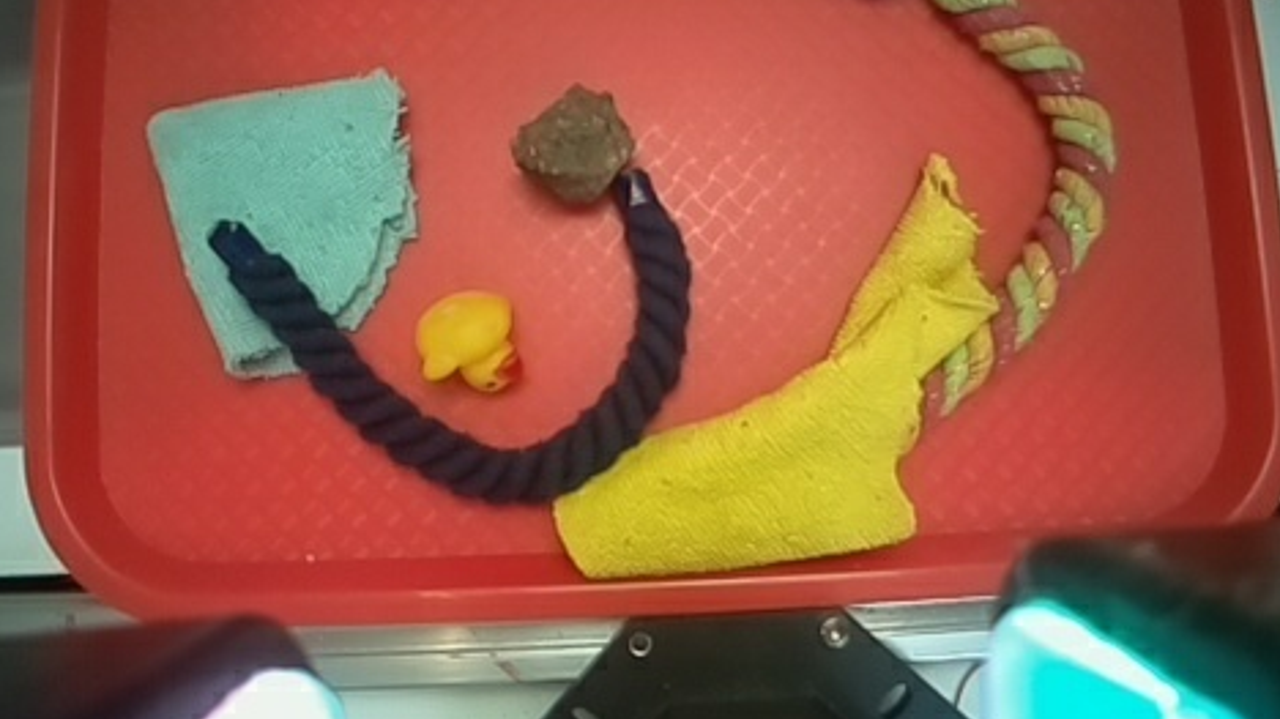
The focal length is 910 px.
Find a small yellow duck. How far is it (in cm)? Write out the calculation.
Position in the image: (466, 345)
Opposite edges: (417, 341), (512, 341)
Apparent span = 512 - 417 = 95 px
Physical span: about 3.1 cm
Distance = focal length * physical span / apparent span = 910 * 3.1 / 95 = 29.7 cm
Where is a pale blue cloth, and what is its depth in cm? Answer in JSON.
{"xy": [294, 179], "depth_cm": 29.5}
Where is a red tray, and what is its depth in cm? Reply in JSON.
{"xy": [118, 509], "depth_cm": 29.2}
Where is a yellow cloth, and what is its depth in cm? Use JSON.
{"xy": [786, 438], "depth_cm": 27.6}
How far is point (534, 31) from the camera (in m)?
0.308
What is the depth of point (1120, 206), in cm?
30.6
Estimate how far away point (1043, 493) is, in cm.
29.6
